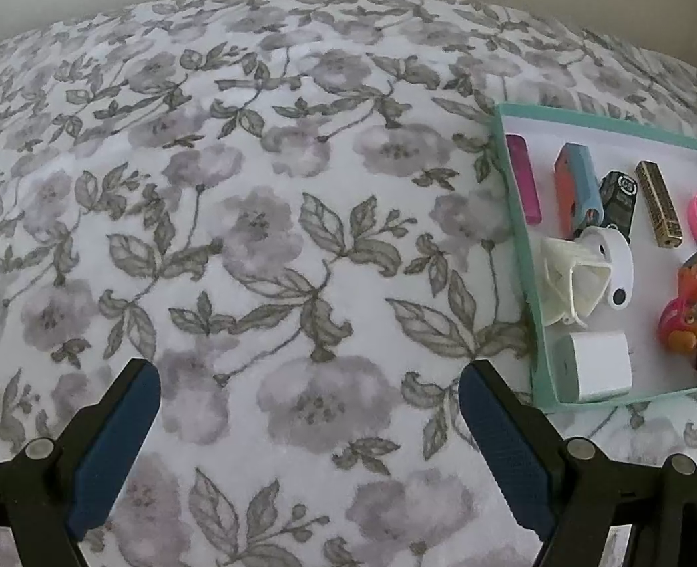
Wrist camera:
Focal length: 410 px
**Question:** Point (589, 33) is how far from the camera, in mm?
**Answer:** 404

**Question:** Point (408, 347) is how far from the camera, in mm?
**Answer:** 243

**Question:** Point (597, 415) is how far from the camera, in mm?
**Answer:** 218

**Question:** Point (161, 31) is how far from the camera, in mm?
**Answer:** 414

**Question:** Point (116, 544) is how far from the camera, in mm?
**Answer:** 184

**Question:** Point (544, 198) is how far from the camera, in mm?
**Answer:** 283

